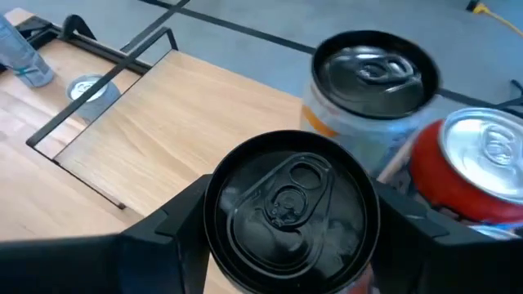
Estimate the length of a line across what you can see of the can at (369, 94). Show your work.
Real size ≈ 5.6 cm
Endpoints: (313, 57), (417, 125)
Size in pixels = √((417 - 313)² + (125 - 57)²) = 124 px
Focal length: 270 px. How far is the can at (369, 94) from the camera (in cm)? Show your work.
Distance from the camera = focal length × real size / size in pixels = 270 × 5.6 / 124 = 12.2 cm
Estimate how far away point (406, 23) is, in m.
1.984
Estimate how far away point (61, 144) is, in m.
0.458
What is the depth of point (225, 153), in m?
0.274
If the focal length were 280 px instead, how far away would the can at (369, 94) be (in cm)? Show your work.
Distance from the camera = focal length × real size / size in pixels = 280 × 5.6 / 124 = 12.6 cm
